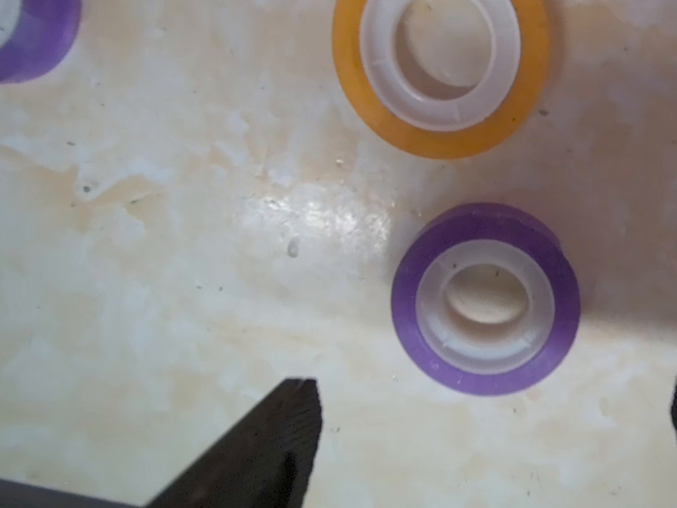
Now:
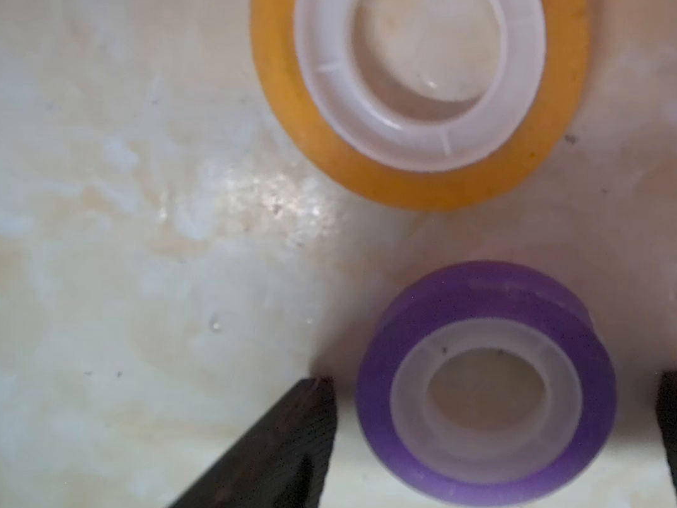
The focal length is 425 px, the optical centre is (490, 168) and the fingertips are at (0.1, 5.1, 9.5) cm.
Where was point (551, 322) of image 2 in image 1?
[531, 244]
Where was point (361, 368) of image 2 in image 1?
[394, 281]
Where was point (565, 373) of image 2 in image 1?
[542, 285]
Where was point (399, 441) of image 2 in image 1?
[421, 336]
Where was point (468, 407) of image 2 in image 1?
[472, 315]
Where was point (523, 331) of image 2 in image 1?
[511, 251]
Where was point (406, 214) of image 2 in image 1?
[429, 165]
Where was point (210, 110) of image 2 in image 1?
[299, 93]
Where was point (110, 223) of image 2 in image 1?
[225, 173]
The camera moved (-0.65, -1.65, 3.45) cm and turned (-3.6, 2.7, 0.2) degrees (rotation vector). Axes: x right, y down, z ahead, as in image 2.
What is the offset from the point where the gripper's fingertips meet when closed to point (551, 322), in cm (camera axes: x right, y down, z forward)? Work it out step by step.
Same point in image 1: (531, 244)
Lens distortion: small
Without the rotation = (531, 244) rotated by (3.6, -2.7, -0.2) degrees = (511, 216)
Parallax in y = 216 − 322 = -106 px
Pixels from centre = 216 − 168 = 48 px
Depth = (focal length × move down − pixels from centre × move ahead) / parallax = (425 × (-1.65) − 48 × 3.45) / (-106) = (-701.25 − 165.6) / (-106) = -866.85 / (-106) = 8.2 cm
Right of the camera ≈ 1.2 cm
Down from the camera ≈ 2.8 cm
Offset = (right, down, depth) − fingertips = (1.2, 2.8, 8.2) − (0.1, 5.1, 9.5) = (1.1, -2.3, -1.3) cm
Between the fingers? no
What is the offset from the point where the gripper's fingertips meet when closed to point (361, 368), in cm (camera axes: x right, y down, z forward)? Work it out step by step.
Same point in image 1: (394, 281)
Lens distortion: small
Without the rotation = (394, 281) rotated by (3.6, -2.7, -0.2) degrees = (375, 254)
Parallax in y = 254 − 368 = -114 px
Pixels from centre = 254 − 168 = 86 px
Depth = (focal length × move down − pixels from centre × move ahead) / parallax = (425 × (-1.65) − 86 × 3.45) / (-114) = (-701.25 − 296.7) / (-114) = -997.95 / (-114) = 8.8 cm
Right of the camera ≈ -2.7 cm
Down from the camera ≈ 3.8 cm
Offset = (right, down, depth) − fingertips = (-2.7, 3.8, 8.8) − (0.1, 5.1, 9.5) = (-2.8, -1.3, -0.7) cm
Between the fingers? maybe
